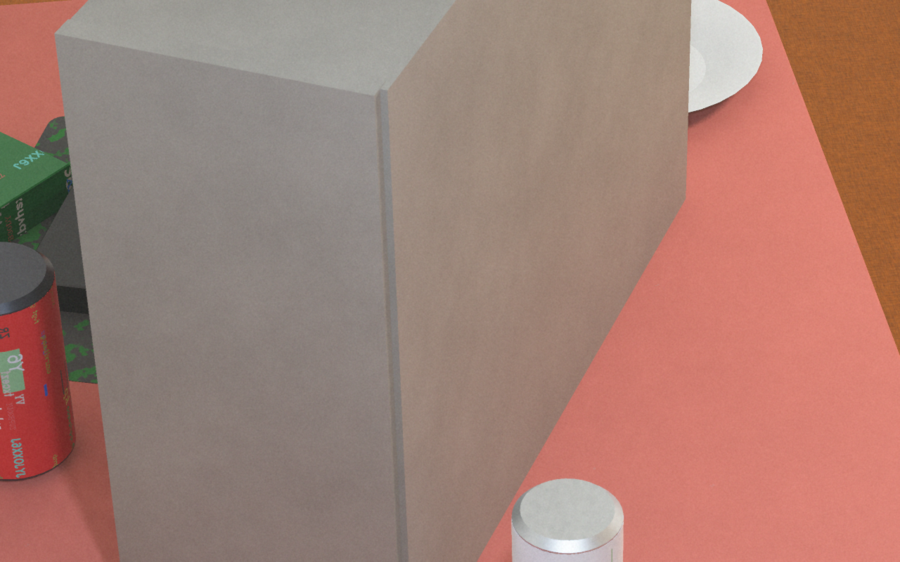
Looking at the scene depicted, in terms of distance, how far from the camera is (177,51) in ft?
4.243

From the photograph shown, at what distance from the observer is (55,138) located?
6.166ft

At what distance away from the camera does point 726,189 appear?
181.3 centimetres

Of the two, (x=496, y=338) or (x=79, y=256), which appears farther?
(x=79, y=256)

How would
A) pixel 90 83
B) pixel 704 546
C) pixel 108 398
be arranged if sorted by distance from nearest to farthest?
pixel 90 83 < pixel 108 398 < pixel 704 546

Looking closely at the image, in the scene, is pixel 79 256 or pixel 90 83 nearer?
pixel 90 83

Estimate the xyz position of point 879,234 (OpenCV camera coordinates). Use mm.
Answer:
(484, -53, 3248)

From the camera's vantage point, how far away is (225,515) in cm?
144.8

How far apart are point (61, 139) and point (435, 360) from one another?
1.806ft

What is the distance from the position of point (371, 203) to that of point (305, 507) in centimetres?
19.8

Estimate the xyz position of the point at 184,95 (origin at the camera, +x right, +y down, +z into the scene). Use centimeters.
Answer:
(-11.9, -8.4, 130.0)

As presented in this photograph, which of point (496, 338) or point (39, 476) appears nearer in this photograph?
point (496, 338)

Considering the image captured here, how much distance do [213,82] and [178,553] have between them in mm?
297

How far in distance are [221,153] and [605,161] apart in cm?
35.9

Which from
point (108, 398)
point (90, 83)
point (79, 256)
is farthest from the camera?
point (79, 256)

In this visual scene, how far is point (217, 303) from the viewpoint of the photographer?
136.6cm

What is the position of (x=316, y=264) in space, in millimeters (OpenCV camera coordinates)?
(-61, -8, 1328)

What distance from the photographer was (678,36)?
170.9 centimetres

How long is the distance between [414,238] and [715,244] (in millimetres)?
465

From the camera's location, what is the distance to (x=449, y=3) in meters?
1.322

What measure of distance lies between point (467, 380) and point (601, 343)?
24.3cm

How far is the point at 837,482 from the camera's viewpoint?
1582mm

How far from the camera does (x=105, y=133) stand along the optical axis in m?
1.331
